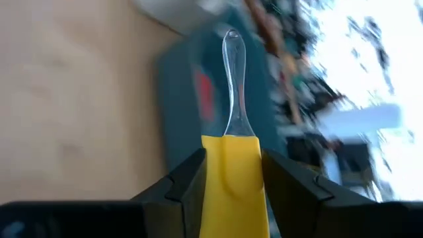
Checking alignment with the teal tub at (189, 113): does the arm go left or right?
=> Left.
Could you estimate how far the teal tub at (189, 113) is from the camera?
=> ~15.9 cm.
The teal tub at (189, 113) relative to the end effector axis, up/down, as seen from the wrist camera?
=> 0.5 cm up.
